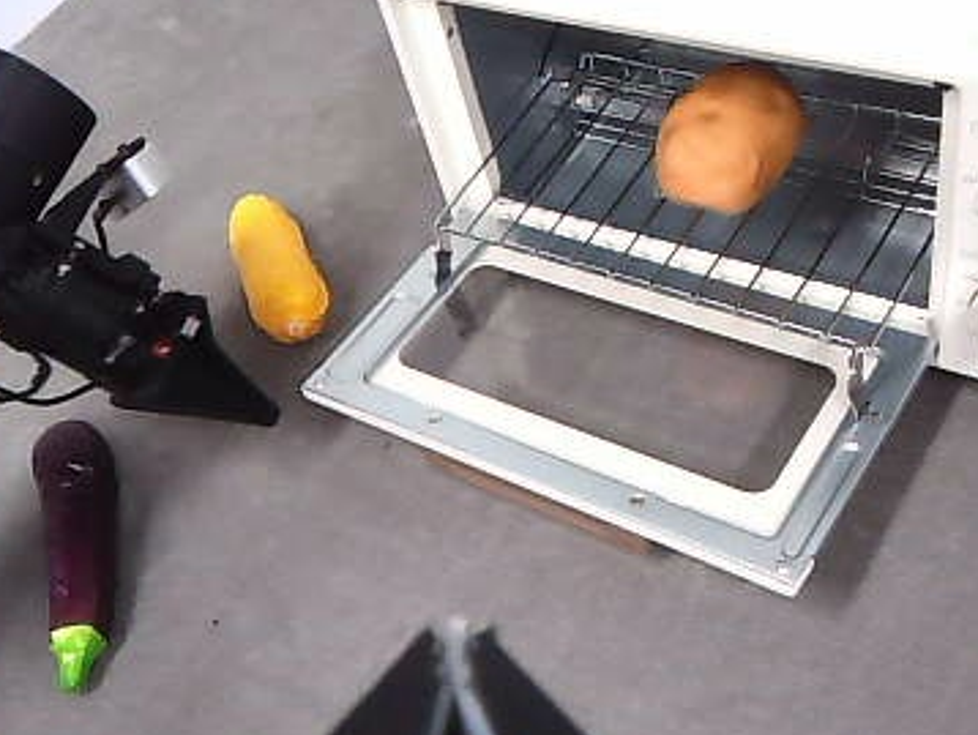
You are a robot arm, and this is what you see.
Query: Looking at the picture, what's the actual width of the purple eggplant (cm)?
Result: 3.5
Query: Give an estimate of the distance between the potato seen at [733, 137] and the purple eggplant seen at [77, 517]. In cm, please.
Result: 39.7
